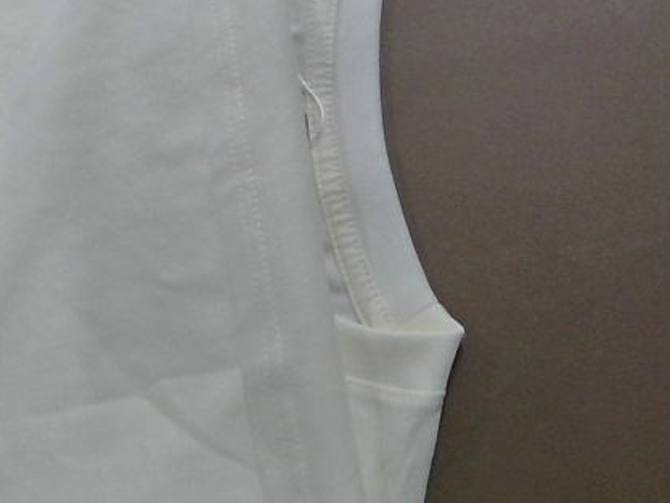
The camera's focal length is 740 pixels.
**Question:** If I'm looking through this camera, how far away is the surface at (391, 36), in meters?
**Answer:** ~0.277 m

**Question:** Determine the distance from the surface at (595, 357) to the surface at (391, 36). Give it in meters.
**Answer:** ~0.137 m

**Question:** What depth would a depth sensor at the camera report for the surface at (624, 167), in meters?
**Answer:** ~0.253 m

**Question:** What is the distance between the camera and the surface at (256, 148), in meters?
**Answer:** ~0.278 m

**Question:** Distance from camera to the surface at (643, 441): does it exceed 0.1 m? Answer yes or no.
**Answer:** yes

**Question:** which one closer to camera, the surface at (50, 171) or the surface at (595, 357)?
**Answer:** the surface at (595, 357)

